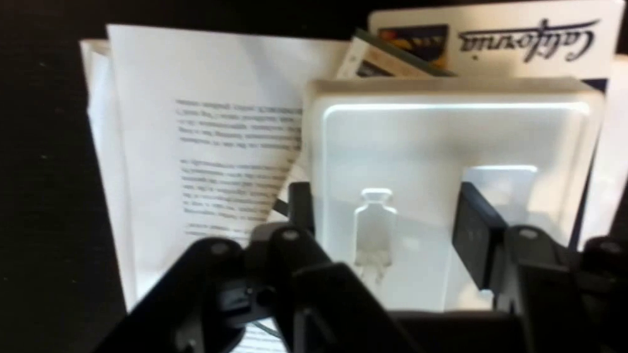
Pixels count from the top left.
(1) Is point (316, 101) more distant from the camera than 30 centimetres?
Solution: Nope
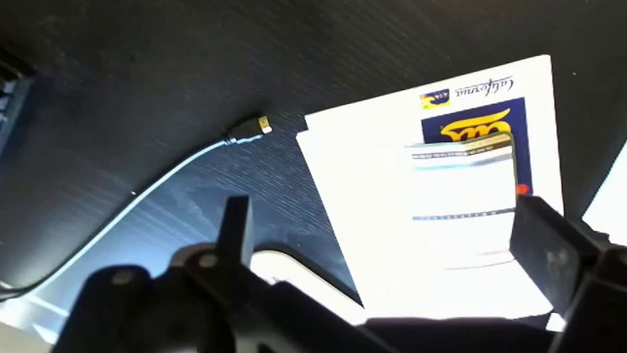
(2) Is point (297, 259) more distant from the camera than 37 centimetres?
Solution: Yep
